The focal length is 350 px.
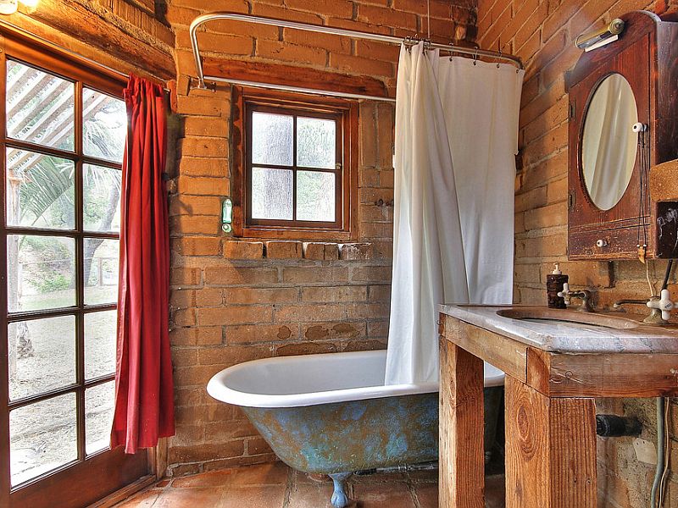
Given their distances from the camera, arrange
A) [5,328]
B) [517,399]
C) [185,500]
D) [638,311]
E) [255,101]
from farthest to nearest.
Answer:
[255,101] → [185,500] → [5,328] → [638,311] → [517,399]

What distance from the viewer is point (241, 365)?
1.66m

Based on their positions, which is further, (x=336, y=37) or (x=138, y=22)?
(x=336, y=37)

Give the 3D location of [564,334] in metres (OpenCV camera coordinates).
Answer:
(0.43, 0.16, 0.66)

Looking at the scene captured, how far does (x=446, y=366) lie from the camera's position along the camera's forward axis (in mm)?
1181

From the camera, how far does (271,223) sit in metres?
1.91

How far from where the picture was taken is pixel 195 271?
1757 mm

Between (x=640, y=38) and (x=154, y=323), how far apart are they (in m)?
2.03

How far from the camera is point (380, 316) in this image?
1.97 meters

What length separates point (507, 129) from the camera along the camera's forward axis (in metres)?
1.56

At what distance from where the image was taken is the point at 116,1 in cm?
152

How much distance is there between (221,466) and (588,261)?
190 cm

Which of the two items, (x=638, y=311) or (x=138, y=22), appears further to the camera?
(x=138, y=22)

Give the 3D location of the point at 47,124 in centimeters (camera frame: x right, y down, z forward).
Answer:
(-116, -51, 138)

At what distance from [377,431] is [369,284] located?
31.7 inches

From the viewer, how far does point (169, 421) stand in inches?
64.0

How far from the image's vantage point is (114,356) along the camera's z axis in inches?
63.8

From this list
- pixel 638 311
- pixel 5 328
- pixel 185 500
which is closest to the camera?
pixel 638 311

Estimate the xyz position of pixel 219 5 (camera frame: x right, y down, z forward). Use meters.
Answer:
(-0.61, -1.28, 1.78)

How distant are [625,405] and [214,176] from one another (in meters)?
1.91

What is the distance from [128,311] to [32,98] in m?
0.91

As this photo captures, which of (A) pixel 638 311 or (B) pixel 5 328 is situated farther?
(B) pixel 5 328

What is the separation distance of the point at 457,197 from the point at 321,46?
45.0 inches
